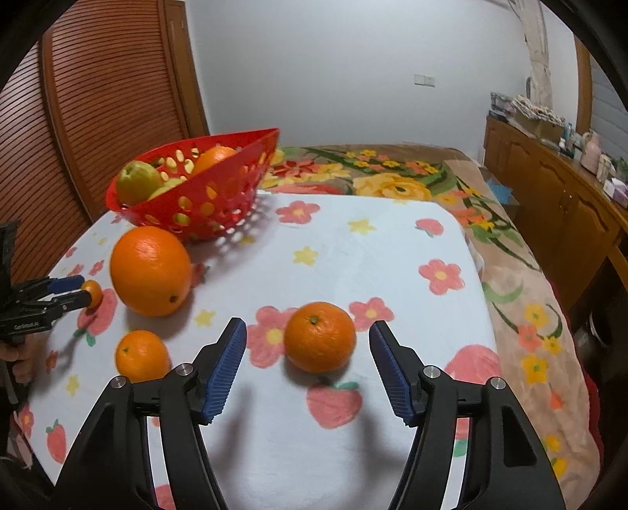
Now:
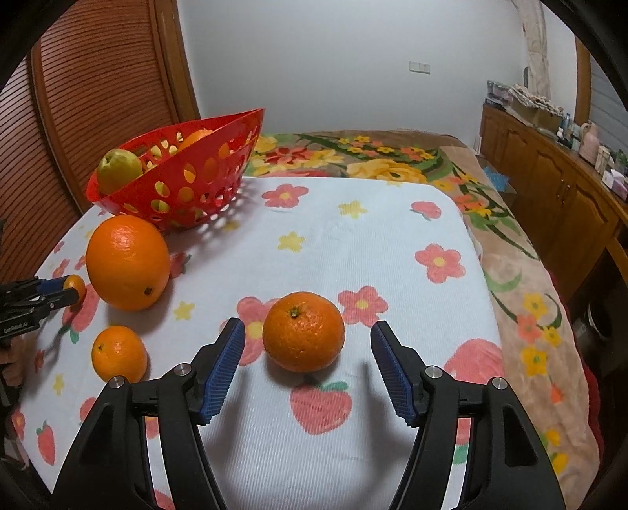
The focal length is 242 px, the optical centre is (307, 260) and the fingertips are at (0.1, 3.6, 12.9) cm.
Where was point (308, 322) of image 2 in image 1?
[325, 327]
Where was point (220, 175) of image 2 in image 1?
[239, 192]
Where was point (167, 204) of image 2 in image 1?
[188, 217]
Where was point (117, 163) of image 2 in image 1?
[138, 175]
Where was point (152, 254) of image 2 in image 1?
[176, 264]
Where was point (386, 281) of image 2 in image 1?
[392, 292]
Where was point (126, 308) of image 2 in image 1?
[150, 314]
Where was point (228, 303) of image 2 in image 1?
[247, 312]
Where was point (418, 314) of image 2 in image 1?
[422, 323]
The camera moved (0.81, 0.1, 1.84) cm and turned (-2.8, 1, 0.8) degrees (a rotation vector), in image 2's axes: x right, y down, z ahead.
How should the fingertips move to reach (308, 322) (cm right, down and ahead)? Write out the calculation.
Match in image 1: (325, 327)
Lens distortion: too large to triangulate
Depth ≈ 11.9 cm
Right of the camera = (x - centre x) × depth / focal length = (308 - 307) × 11.9 / 242 = 0.0 cm
Down from the camera = (y - centre y) × depth / focal length = (322 - 260) × 11.9 / 242 = 3.0 cm
Offset = (right, down, depth) - fingertips = (0.0, 3.0, 11.9) - (0.1, 3.6, 12.9) = (-0.1, -0.6, -1.0) cm
Is that point where the fingertips would close? yes
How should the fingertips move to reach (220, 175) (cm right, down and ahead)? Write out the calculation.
Match in image 1: (239, 192)
Lens distortion: too large to triangulate
Depth ≈ 20.9 cm
Right of the camera ≈ -8.2 cm
Down from the camera ≈ -8.1 cm
Offset = (right, down, depth) - fingertips = (-8.2, -8.1, 20.9) - (0.1, 3.6, 12.9) = (-8.3, -11.7, 8.0) cm
Is that point where the fingertips would close? no
